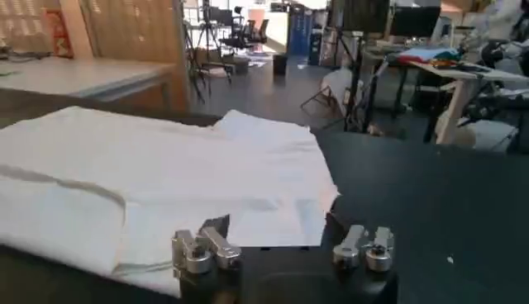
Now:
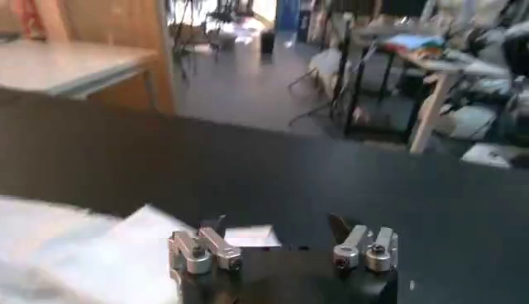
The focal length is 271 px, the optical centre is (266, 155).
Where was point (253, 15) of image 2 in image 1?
[265, 41]
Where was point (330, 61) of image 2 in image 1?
[342, 78]
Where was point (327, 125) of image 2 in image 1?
hidden
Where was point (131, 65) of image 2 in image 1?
[151, 76]
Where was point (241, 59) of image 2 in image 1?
[255, 81]
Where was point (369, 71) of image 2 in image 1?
[382, 90]
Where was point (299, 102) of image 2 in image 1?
[312, 119]
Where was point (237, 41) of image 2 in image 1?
[250, 65]
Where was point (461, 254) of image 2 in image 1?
[508, 233]
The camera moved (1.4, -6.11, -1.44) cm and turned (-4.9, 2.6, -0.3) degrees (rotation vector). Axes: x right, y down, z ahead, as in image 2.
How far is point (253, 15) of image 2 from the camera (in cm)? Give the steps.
Same point in image 1: (265, 41)
Lens distortion: small
Without the rotation = (265, 41) rotated by (4.9, -2.6, 0.3) degrees = (253, 12)
Disparity in y = 12 - 15 = -3 px, too small to triangulate
Estimated depth: about 618.4 cm
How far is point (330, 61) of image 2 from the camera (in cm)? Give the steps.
Same point in image 1: (342, 78)
Lens distortion: small
Without the rotation = (342, 78) rotated by (4.9, -2.6, 0.3) degrees = (331, 54)
Disparity in y = 54 - 61 = -7 px, too small to triangulate
Estimated depth: about 322.6 cm
